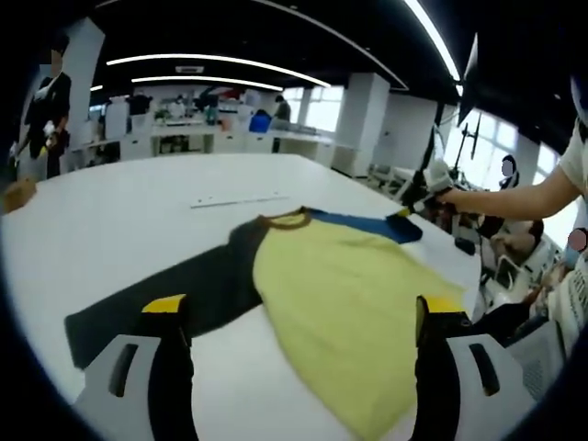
Let me know the depth of the point at <146, 299>. No need to be exact. I'd say 7 inches.
Could you estimate how far the point at <340, 192> is from the camera? No need to be exact. It's roughly 28 inches from the lens.
Tell me how far into the scene the point at <388, 282> sits, measured from the camera. No need to be exact. Its depth is about 12 inches.
Camera distance of the point at <381, 302>? No need to be exact. About 11 inches from the camera.
